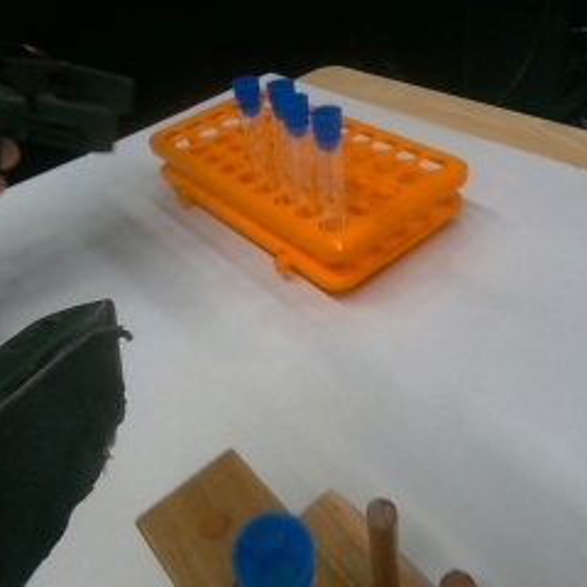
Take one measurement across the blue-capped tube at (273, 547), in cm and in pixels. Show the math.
Actual size ≈ 1.6 cm
Opposite edges: (233, 547), (314, 547)
Size in pixels = 314 - 233 = 81 px
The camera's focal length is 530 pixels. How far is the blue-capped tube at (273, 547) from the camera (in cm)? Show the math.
Depth = focal length * actual size / size in pixels = 530 * 1.6 / 81 = 10.5 cm
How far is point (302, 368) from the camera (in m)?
0.299
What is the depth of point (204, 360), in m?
0.313
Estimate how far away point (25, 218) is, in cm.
46.7
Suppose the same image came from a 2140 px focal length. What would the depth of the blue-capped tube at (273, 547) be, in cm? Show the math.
Depth = focal length * actual size / size in pixels = 2140 * 1.6 / 81 = 42.3 cm
